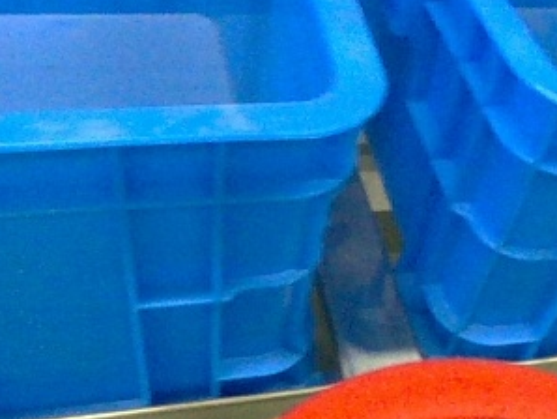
Q1. In the actual world, point (541, 141) is how far from point (187, 264) in mm? A rough figure will do.
A1. 123 mm

Q2. Report the depth value at point (331, 184). [mm] A rough figure will do.
A2. 240 mm

Q3. If I'm looking through this camera, how far away is point (157, 262) in mm? A rough figure will do.
A3. 245 mm

Q4. From the camera's point of view, is point (221, 23) or point (367, 36) farther away?
A4. point (221, 23)

Q5. Please report the distance between the lens and point (490, 167). [mm] A rough figure will do.
A5. 285 mm

Q6. Give me the range from the camera to point (187, 264). [mm] A rough figure will do.
A6. 250 mm

